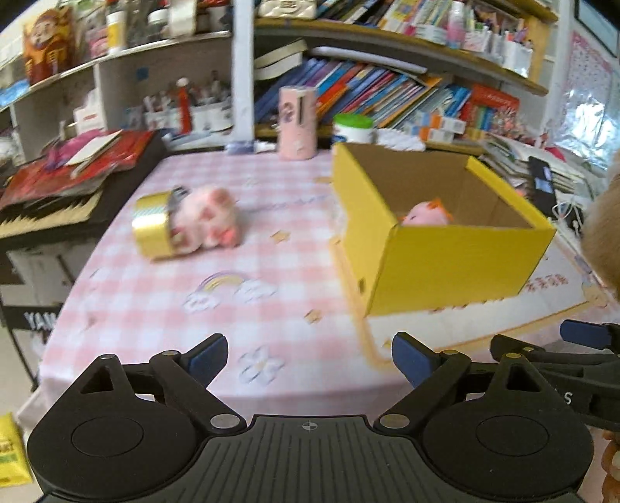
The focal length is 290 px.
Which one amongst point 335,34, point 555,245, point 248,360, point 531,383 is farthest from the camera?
point 335,34

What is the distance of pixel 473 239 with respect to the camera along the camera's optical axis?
0.24m

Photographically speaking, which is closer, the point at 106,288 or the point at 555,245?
the point at 106,288

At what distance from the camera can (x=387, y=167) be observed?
41.2cm

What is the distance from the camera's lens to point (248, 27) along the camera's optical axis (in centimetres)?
45.5

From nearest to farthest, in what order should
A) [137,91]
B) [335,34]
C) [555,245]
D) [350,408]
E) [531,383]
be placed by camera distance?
[531,383] < [350,408] < [555,245] < [335,34] < [137,91]

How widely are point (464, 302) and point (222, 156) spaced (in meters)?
0.59

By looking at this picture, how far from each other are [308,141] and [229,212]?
0.33 metres

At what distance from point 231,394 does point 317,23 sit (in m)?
0.72

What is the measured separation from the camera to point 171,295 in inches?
12.12

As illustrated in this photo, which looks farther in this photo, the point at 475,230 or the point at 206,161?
the point at 206,161

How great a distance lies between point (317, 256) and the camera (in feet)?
1.23

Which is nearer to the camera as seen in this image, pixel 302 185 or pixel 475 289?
pixel 475 289

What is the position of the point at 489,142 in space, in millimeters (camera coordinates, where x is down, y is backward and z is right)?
(-374, -690, 532)

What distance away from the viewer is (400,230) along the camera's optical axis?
0.748 ft

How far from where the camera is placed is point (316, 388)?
0.795 ft

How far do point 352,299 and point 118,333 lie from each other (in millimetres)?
268

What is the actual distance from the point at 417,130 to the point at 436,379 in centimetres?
79.2

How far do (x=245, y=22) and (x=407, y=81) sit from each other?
45.7 centimetres

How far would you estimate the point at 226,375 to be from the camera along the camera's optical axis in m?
0.24

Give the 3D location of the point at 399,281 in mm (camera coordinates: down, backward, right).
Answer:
(14, -272, 85)

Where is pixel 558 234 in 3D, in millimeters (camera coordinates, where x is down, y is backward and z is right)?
(-76, -490, 576)

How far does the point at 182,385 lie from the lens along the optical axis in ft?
0.24
